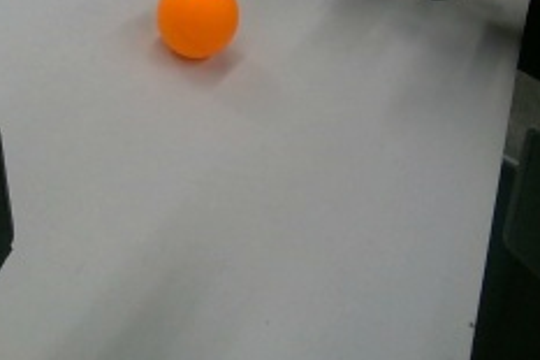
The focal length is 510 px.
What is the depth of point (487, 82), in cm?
29.9
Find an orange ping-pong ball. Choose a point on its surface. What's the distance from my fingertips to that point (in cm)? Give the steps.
Where the fingertips would meet: pixel (248, 146), depth ~ 11.2 cm
Orange ping-pong ball: pixel (198, 5), depth ~ 22.8 cm
Forward = object depth - fingertip depth = 22.8 - 11.2 = 11.6 cm
Right of the fingertips ~ -1.3 cm
Down from the fingertips ~ -6.2 cm
Distance = sqrt(forward**2 + right**2 + down**2) = sqrt(11.6**2 + (-1.3)**2 + (-6.2)**2) = 13.2 cm
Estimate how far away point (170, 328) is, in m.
0.165
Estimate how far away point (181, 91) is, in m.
0.239
